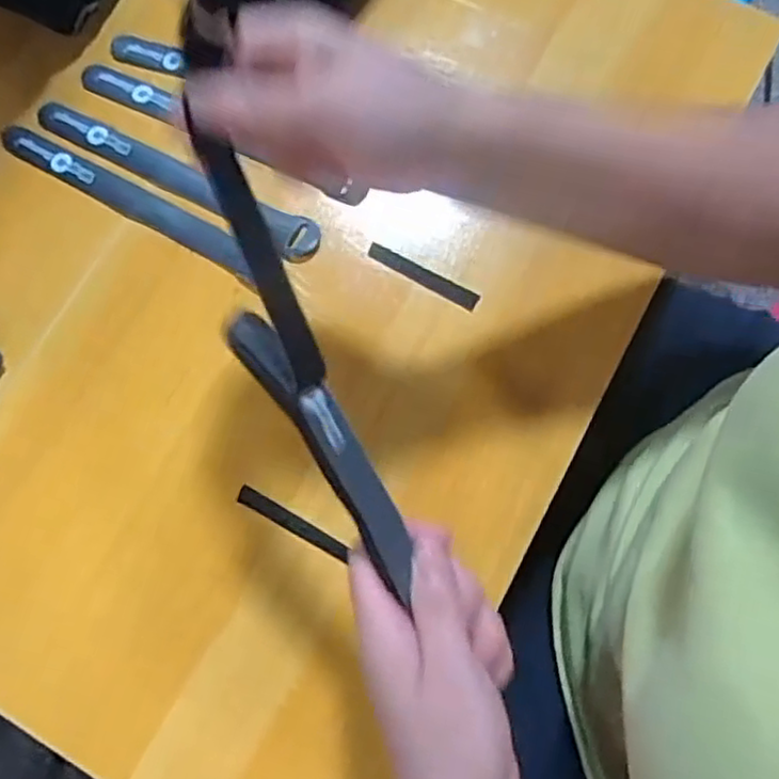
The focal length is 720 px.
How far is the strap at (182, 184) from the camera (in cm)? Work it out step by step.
Edges: (39, 110), (317, 248)
Physical size ≈ 20.1 cm
Size in pixels = sqrt((317 - 39)^2 + (248 - 110)^2) = 310 px
Depth = focal length * physical size / size in pixels = 720 * 20.1 / 310 = 46.7 cm
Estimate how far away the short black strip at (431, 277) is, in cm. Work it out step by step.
Edges: (368, 249), (477, 305)
Physical size ≈ 7.1 cm
Size in pixels = sqrt((477 - 368)^2 + (305 - 249)^2) = 123 px
Depth = focal length * physical size / size in pixels = 720 * 7.1 / 123 = 41.6 cm
